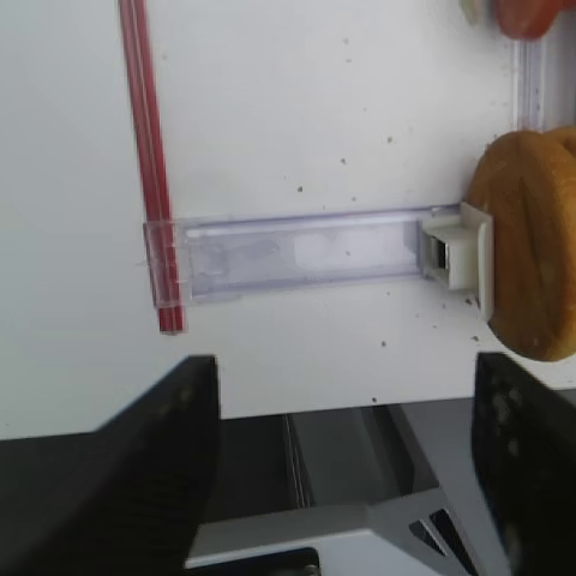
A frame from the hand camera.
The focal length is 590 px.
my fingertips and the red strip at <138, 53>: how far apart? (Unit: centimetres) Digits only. 18.5
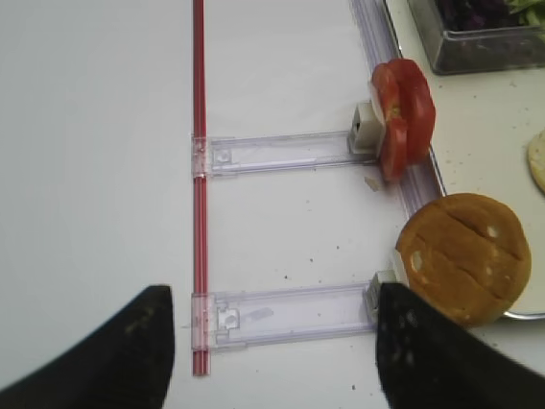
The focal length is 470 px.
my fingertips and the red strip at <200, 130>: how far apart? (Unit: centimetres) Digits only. 31.1
